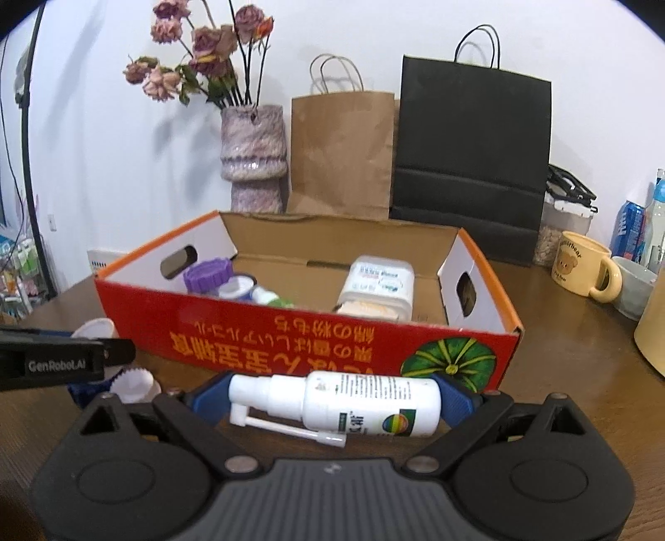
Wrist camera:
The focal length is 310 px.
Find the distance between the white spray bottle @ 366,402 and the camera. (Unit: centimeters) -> 12.0 centimeters.
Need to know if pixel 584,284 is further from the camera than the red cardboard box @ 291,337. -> Yes.
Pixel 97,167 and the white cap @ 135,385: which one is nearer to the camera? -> The white cap @ 135,385.
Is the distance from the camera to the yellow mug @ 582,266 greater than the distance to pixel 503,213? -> No.
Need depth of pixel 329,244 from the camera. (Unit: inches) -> 16.0 inches.
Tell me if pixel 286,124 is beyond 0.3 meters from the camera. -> Yes.
